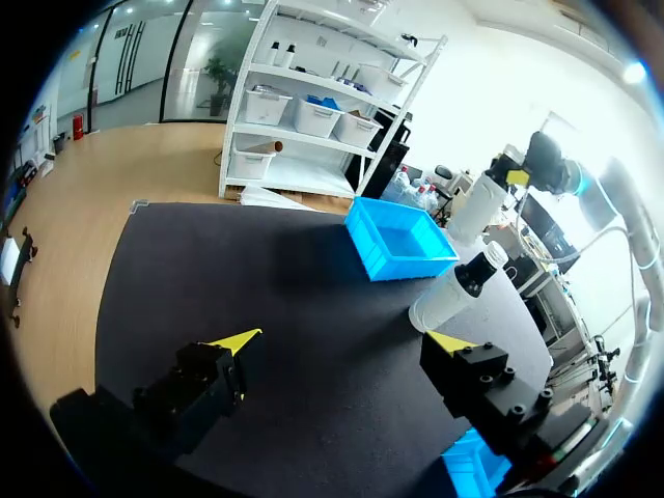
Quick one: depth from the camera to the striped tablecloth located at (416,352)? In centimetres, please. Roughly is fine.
I don't see the striped tablecloth anywhere in the frame.
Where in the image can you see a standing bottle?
(457,294)
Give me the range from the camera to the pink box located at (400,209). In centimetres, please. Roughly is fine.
No pink box in view, so I can't say.
